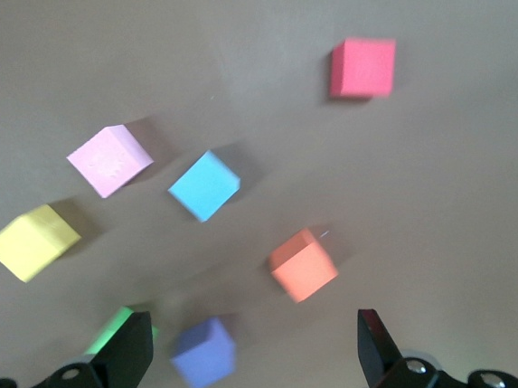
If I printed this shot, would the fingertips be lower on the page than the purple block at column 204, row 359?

No.

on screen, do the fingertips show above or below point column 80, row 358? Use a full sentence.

In the frame, the fingertips are above point column 80, row 358.

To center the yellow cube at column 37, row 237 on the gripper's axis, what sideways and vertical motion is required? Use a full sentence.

The alignment correction needed for the yellow cube at column 37, row 237 in the gripper's own frame is 27.8cm left and 2.8cm down.

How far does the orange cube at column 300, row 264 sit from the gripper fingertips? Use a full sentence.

Right now, the orange cube at column 300, row 264 is 30.0cm from the gripper tips.

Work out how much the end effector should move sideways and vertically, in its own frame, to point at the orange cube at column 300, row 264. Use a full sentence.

The sideways and vertical offset from the gripper's axis to the orange cube at column 300, row 264 is 4.3cm right and 7.2cm down.

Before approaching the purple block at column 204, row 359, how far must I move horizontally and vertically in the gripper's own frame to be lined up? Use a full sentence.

Aligning the claw with the purple block at column 204, row 359 in the end effector's frame takes 8.6cm left and 20.7cm down.

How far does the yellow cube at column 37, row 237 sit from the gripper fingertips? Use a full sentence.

Right now, the yellow cube at column 37, row 237 is 37.9cm from the gripper tips.

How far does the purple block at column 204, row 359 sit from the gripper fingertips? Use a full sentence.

Right now, the purple block at column 204, row 359 is 36.7cm from the gripper tips.

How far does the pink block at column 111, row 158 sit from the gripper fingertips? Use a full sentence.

Right now, the pink block at column 111, row 158 is 32.1cm from the gripper tips.

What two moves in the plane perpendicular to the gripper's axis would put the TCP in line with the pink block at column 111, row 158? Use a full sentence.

The in-plane displacement from the gripper axis to the pink block at column 111, row 158 amounts to 18.2cm left and 6.7cm up.

